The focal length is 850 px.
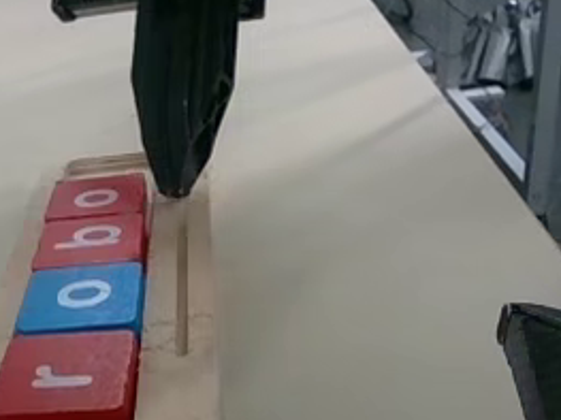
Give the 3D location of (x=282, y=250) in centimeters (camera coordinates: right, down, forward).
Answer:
(0.0, 1.3, 25.4)

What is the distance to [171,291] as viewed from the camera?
22.3 centimetres

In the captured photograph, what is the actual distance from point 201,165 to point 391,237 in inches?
2.62

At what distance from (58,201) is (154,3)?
0.069m

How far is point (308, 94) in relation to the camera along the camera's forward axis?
39.3 cm

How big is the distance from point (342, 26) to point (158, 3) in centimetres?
24.6

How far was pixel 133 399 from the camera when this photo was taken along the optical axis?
181 millimetres

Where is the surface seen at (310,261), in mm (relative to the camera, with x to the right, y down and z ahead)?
(8, 15, 250)

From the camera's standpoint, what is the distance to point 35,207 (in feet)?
0.901

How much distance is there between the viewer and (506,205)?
0.281 meters

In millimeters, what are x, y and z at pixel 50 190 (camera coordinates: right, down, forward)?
(-82, -7, 289)

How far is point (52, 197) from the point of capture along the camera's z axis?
0.865 ft

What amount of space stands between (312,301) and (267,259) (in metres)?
0.024

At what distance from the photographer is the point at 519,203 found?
11.13 inches

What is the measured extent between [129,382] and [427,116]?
214 millimetres

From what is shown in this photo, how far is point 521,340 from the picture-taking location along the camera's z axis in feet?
0.344

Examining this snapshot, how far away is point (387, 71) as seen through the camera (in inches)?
16.43

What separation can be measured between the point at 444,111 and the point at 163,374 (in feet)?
0.693
